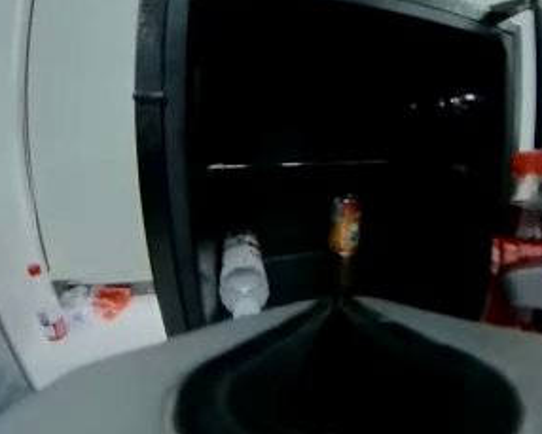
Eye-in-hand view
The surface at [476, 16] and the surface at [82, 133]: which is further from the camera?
surface at [82, 133]
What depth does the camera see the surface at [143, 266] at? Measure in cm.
87.2
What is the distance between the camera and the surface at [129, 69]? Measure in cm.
67.9
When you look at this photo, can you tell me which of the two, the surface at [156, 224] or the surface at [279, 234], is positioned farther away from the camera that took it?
surface at [279, 234]
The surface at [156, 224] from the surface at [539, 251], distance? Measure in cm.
26.7
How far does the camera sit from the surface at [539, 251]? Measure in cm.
13.2
